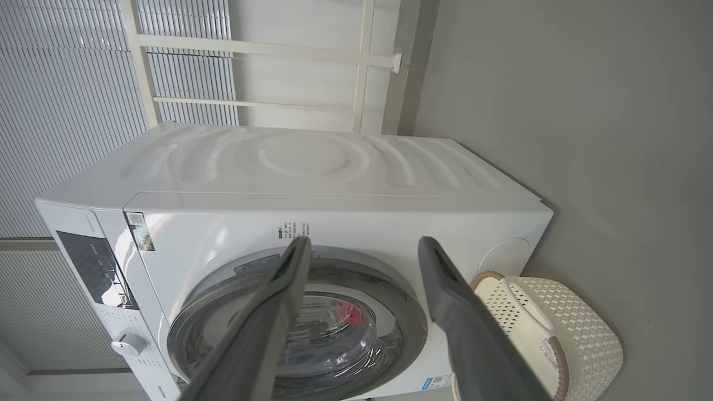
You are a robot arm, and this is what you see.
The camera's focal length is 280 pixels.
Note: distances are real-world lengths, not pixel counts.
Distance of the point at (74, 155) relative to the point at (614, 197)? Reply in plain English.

Approximately 81.0 inches.

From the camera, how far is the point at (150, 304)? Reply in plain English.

The depth is 18.3 inches.

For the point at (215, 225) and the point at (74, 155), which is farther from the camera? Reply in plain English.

The point at (74, 155) lies farther out.

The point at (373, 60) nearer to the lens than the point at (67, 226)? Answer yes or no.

no

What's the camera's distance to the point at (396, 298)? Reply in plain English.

I'd say 19.4 inches.

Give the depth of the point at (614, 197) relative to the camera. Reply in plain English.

I'd say 16.4 inches.

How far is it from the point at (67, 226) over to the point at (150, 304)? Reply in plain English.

About 6.8 inches, straight-line.

